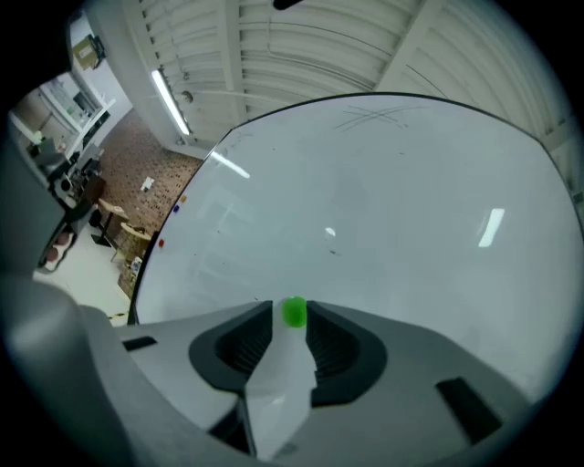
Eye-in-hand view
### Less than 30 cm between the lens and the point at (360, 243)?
yes

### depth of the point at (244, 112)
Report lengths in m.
1.56 m

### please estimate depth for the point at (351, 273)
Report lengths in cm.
12 cm

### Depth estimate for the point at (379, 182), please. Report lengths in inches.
6 in

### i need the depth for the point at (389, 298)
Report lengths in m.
0.10 m

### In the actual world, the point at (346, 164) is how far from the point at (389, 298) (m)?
0.18 m

